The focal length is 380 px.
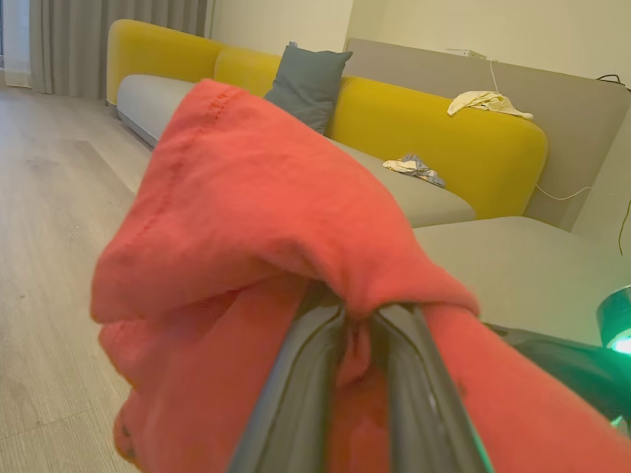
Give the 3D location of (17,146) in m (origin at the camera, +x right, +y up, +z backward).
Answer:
(-1.342, 0.408, -1.815)

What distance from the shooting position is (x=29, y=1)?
2669mm

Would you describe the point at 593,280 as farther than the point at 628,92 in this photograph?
No

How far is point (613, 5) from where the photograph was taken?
133.1 centimetres

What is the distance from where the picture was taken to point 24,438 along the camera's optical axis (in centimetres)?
65.8

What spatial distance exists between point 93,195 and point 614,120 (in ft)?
6.625

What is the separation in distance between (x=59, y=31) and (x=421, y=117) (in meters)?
2.842

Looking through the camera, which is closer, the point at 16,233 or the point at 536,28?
the point at 16,233

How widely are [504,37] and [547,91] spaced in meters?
0.527

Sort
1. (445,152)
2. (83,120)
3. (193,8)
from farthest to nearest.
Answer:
(193,8) > (83,120) > (445,152)

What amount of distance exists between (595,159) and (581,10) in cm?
71.7

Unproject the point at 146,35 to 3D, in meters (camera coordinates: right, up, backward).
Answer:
(-1.085, 1.298, -2.466)

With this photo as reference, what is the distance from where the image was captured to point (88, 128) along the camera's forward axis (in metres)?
2.317

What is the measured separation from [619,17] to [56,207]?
2286 mm

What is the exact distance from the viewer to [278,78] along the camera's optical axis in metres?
1.995

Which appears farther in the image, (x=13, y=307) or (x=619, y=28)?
(x=619, y=28)

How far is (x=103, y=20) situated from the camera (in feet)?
9.692

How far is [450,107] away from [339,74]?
63.5 cm

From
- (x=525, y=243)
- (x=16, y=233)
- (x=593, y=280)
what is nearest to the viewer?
(x=593, y=280)

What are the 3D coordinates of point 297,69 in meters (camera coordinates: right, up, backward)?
(-0.093, 0.861, -1.900)

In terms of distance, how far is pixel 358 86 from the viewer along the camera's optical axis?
5.904ft

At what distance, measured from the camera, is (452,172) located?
1.437m

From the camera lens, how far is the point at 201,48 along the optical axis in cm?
264.2
